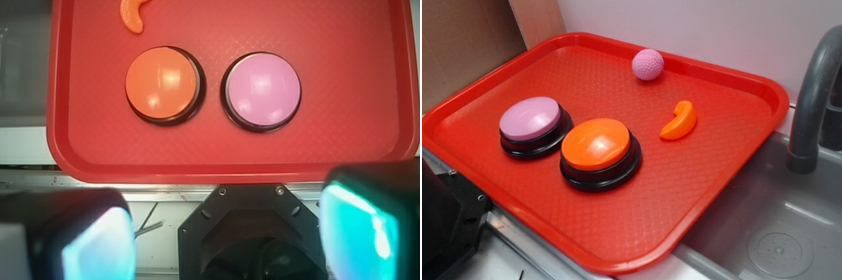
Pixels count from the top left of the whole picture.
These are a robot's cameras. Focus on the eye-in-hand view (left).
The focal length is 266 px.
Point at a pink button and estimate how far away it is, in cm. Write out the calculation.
Location: (262, 90)
Edges: (221, 92), (301, 92)
Span in the image = 301 - 221 = 80 px
Actual span ≈ 8.6 cm
Depth = focal length × actual span / span in the image = 266 × 8.6 / 80 = 28.6 cm
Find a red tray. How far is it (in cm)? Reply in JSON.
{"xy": [354, 19], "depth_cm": 30.7}
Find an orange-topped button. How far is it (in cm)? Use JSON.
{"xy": [162, 85], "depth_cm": 27.6}
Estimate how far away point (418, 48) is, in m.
0.317
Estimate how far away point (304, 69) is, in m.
0.301
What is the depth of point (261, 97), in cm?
27.8
